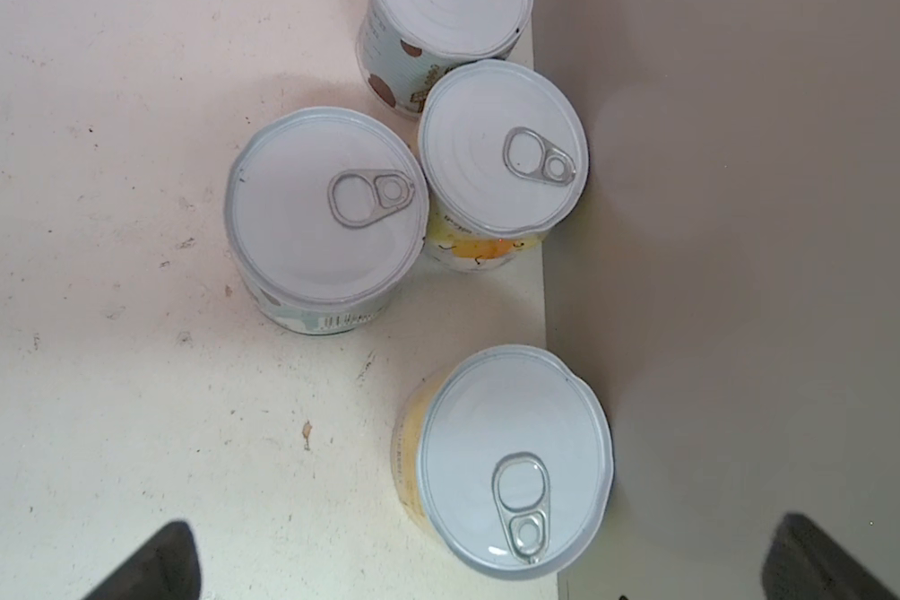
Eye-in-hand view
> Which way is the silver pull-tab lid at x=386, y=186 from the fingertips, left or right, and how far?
Left by 1.3 in.
